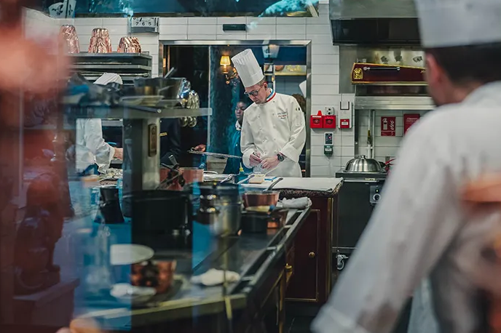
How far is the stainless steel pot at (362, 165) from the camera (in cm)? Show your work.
Endpoints: (345, 165), (384, 165)
True span ≈ 30.3 cm
Span in the image = 384 - 345 = 39 px
Focal length ≈ 670 px
Depth = focal length · true span / span in the image = 670 · 30.3 / 39 = 520.5 cm
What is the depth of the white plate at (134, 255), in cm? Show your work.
Endpoints: (109, 254), (153, 254)
True span ≈ 12.6 cm
Span in the image = 153 - 109 = 44 px
Depth = focal length · true span / span in the image = 670 · 12.6 / 44 = 191.9 cm
